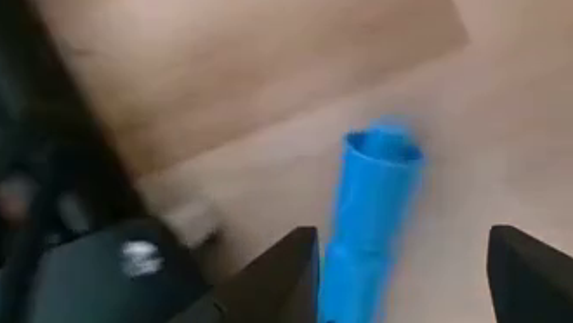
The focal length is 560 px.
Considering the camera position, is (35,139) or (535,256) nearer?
(535,256)

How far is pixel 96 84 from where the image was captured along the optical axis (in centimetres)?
16.2

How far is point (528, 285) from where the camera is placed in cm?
8.2

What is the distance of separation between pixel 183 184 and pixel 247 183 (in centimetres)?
2.1

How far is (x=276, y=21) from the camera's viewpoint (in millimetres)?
133

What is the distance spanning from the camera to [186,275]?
14.3 centimetres

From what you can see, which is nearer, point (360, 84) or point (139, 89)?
point (360, 84)

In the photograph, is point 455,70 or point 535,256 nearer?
point 535,256

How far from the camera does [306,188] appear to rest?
0.146m

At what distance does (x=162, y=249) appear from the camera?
14.3 centimetres

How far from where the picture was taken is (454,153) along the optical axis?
4.96 inches

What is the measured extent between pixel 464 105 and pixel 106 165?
97mm

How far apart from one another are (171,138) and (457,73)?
0.261 feet

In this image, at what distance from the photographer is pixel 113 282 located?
0.149 m

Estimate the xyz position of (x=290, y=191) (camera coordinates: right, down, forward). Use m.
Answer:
(0.002, 0.008, 0.148)

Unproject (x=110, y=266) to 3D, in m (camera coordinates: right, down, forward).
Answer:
(-0.044, 0.026, 0.148)

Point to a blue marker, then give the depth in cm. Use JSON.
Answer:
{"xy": [363, 257], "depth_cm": 12.7}

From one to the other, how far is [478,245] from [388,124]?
0.120 ft
